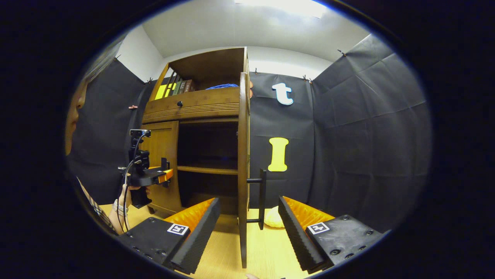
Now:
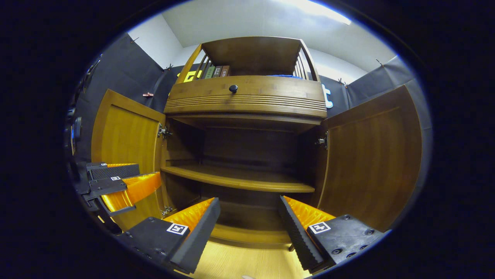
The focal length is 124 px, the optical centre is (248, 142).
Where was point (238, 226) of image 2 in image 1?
hidden
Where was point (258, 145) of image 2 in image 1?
[217, 143]
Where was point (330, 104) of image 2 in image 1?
[290, 101]
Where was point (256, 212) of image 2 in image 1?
[222, 201]
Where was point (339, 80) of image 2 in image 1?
[304, 76]
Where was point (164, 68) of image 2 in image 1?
[145, 81]
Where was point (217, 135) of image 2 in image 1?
[186, 137]
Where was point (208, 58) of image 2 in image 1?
[176, 73]
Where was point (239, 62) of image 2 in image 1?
[201, 75]
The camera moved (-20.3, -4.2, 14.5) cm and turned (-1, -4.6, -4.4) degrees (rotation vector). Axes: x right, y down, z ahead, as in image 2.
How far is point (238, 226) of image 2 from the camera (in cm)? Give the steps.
Same point in image 1: hidden, so can't triangulate
Depth ≈ 46.4 cm
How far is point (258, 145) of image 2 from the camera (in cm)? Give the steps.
Same point in image 1: (217, 143)
Lens distortion: small
With the camera's turn undone = (217, 143) rotated by (1, 4.6, 4.4) degrees = (227, 139)
Disparity in x = 227 - 258 = -31 px
Pixels from centre = 227 - 248 = -21 px
Depth = (focal length · move right - pixels from centre · move ahead) / disparity = (124 · (-20.3) - (-21) · 14.5) / (-31) = (-2517.2 - (-304.5)) / (-31) = -2212.7 / (-31) = 71.4 cm
